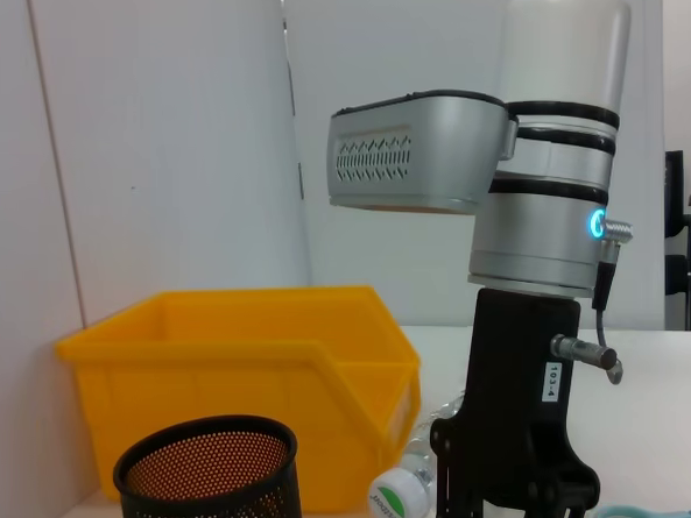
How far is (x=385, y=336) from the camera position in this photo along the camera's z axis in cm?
54.8

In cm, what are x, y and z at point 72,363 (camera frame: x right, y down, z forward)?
(-18.1, 7.0, 47.0)

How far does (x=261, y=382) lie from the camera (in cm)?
43.4

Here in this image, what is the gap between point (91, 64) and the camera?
51.6 centimetres

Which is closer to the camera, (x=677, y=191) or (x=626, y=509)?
(x=626, y=509)

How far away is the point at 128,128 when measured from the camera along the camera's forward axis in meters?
0.56

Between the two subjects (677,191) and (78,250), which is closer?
(78,250)

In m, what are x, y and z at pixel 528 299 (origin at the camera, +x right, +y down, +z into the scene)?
(0.075, 0.017, 0.292)

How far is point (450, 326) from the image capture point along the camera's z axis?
0.84 meters

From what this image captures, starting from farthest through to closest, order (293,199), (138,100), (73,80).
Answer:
1. (293,199)
2. (138,100)
3. (73,80)

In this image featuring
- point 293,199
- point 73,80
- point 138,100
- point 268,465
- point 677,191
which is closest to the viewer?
point 268,465

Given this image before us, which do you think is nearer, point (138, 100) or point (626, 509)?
point (626, 509)

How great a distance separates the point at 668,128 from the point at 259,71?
2.00 m

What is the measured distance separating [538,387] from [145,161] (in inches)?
15.45

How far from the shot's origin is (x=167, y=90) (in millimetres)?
605

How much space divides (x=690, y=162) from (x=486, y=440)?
235.8 centimetres

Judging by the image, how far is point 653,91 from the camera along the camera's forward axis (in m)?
0.72

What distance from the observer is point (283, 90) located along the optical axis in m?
0.82

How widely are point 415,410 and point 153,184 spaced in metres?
0.28

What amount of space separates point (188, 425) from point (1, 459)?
0.516 ft

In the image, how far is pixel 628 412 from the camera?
571mm

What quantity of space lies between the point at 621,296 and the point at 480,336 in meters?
0.53

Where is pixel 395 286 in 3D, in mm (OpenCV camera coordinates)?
(61, 34, 863)
